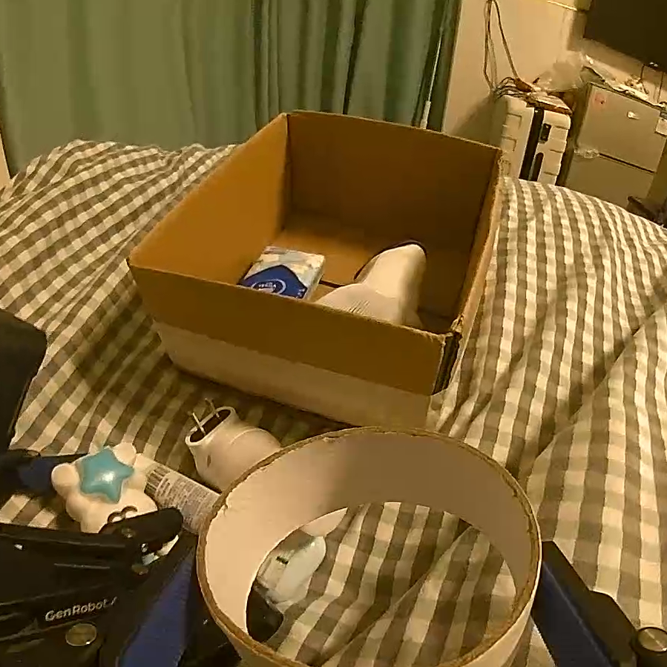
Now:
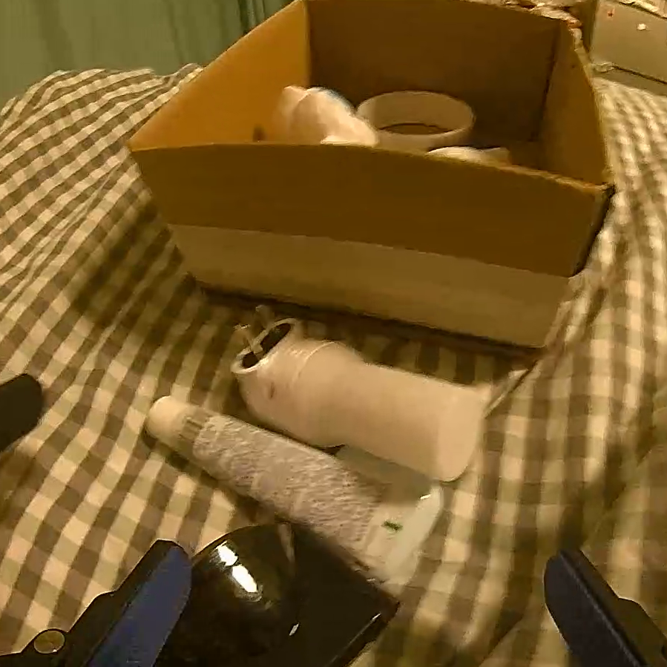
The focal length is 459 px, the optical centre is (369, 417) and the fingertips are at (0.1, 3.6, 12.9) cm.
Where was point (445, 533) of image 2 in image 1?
[328, 573]
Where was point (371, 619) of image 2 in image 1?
[259, 625]
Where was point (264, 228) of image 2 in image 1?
[218, 340]
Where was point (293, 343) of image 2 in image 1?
[228, 426]
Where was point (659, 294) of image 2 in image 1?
[537, 400]
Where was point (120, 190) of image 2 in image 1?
[120, 274]
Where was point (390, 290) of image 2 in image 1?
[306, 391]
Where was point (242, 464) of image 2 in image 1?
[186, 508]
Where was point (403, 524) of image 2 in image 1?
[290, 560]
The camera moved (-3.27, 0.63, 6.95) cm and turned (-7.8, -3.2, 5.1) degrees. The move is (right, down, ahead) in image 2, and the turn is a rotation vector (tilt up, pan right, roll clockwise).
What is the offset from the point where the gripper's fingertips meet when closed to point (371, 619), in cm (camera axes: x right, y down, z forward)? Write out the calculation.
In image 1: (259, 625)
Lens distortion: too large to triangulate
Depth by eye ≈ 12.7 cm
Right of the camera ≈ 0.0 cm
Down from the camera ≈ 6.0 cm
From the fingertips = (right, down, depth) - fingertips = (0.0, 6.0, 12.7) - (0.1, 3.6, 12.9) = (-0.1, 2.4, -0.2) cm
Between the fingers? no
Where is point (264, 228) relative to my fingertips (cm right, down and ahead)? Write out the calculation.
In image 1: (218, 340)
Lens distortion: too large to triangulate
Depth by eye ≈ 16.6 cm
Right of the camera ≈ -4.1 cm
Down from the camera ≈ -7.4 cm
From the fingertips = (right, down, depth) - fingertips = (-4.1, -7.4, 16.6) - (0.1, 3.6, 12.9) = (-4.2, -11.0, 3.7) cm
Between the fingers? no
